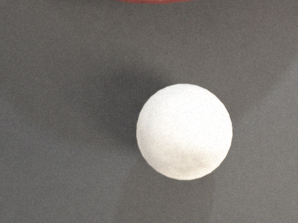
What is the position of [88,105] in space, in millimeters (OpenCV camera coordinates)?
(-32, -3, 164)

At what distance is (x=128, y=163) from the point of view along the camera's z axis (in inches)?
6.04

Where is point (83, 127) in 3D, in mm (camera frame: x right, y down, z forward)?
(-33, 8, 162)

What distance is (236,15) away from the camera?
0.163 meters

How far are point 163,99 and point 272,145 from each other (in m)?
0.060

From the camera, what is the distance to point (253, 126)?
0.485 ft

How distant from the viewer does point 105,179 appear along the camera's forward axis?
153 mm

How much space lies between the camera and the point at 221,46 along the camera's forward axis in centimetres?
16.0

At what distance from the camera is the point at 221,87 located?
155 millimetres

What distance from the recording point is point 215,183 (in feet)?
0.474

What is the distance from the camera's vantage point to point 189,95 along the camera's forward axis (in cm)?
11.9

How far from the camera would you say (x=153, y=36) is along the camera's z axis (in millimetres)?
168

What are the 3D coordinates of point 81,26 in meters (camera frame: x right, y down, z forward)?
(-0.039, -0.048, 0.177)
